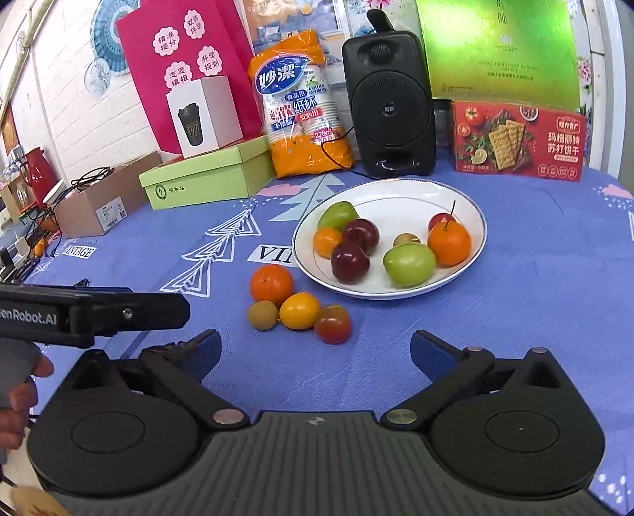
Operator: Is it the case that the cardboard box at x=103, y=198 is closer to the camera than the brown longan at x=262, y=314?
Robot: no
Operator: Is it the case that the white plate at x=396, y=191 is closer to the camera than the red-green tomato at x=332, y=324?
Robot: no
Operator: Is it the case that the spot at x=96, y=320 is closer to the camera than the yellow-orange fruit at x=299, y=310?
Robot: yes
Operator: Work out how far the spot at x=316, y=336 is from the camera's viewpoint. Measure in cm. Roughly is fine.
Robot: 23cm.
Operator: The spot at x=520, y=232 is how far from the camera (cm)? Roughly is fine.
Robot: The spot at x=520, y=232 sits about 27cm away.
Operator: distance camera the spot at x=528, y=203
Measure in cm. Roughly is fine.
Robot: The camera is 30cm from the spot at x=528, y=203.
